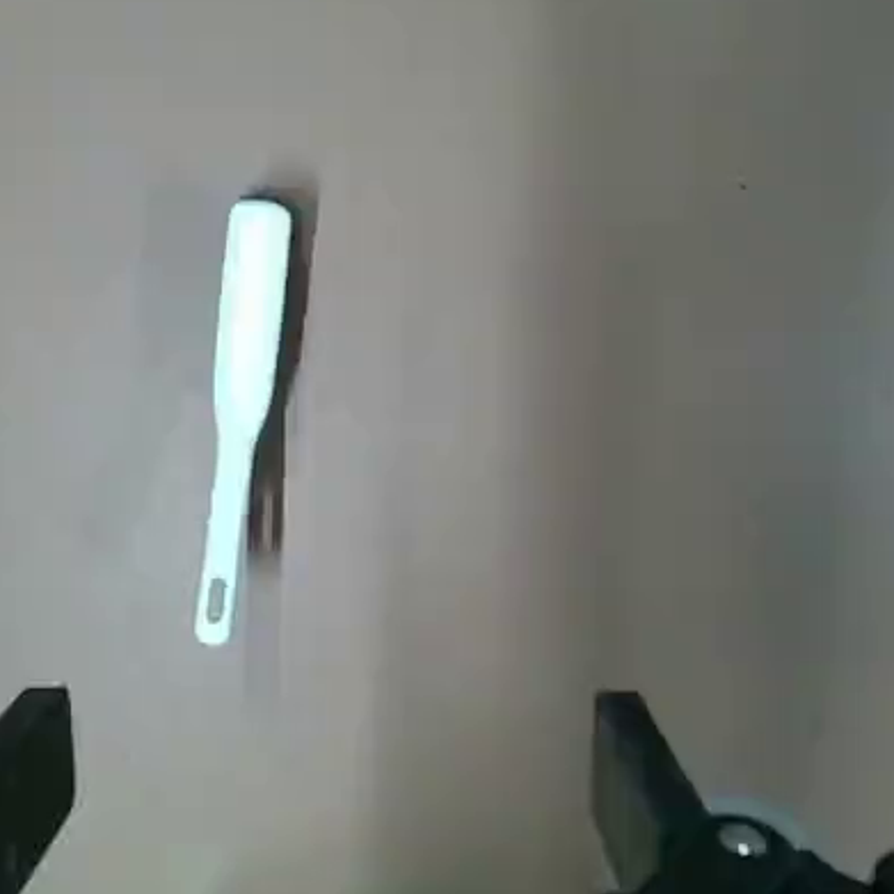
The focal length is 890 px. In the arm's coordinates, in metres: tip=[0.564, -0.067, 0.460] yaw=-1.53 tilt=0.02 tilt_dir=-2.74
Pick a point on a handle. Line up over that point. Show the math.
Handle: pixel (216, 609)
Spot straight below the gripper: (380, 392)
Offset right in the picture: about -0.102 m
Offset up in the picture: about -0.126 m
Picture right, in the arm's axes = (cos(yaw), sin(yaw)) = (cos(-1.53), sin(-1.53)) = (0.041, -0.999)
Picture up, in the arm's axes = (-sin(yaw), cos(yaw)) = (0.999, 0.041)
Move = offset right * picture right + offset up * picture up = -0.102 * (0.041, -0.999) + (-0.126) * (0.999, 0.041) = (-0.130, 0.097) m
Goal = tip + move = (0.564, -0.067) + (-0.130, 0.097) = (0.434, 0.030) m
Distance to move = sqrt((-0.130)^2 + 0.097^2) = 0.162 m
Already lined up (within 0.02 m)? 0.162 >= 0.02, so no
